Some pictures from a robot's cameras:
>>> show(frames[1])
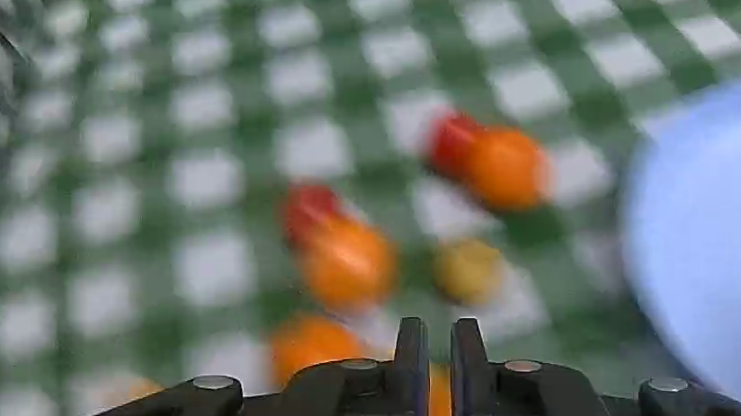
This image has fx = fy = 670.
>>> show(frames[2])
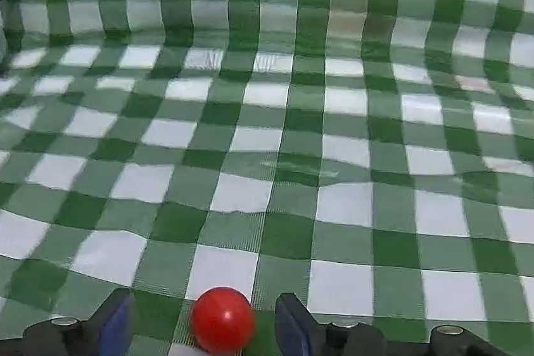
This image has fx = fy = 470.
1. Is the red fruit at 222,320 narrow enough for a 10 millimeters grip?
Nope.
